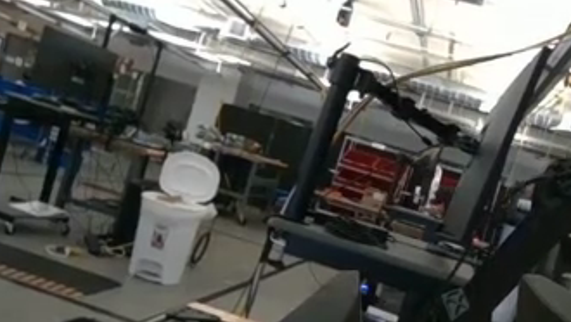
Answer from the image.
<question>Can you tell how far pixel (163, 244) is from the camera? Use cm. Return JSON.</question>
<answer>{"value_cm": 356.5}</answer>
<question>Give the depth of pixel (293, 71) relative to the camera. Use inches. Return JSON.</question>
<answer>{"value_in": 215.9}</answer>
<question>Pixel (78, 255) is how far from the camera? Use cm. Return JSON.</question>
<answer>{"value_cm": 365.4}</answer>
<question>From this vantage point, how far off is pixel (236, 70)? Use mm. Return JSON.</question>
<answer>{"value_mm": 5587}</answer>
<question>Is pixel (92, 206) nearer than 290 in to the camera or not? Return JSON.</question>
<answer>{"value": true}</answer>
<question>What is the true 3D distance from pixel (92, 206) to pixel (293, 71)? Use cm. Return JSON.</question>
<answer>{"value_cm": 227.9}</answer>
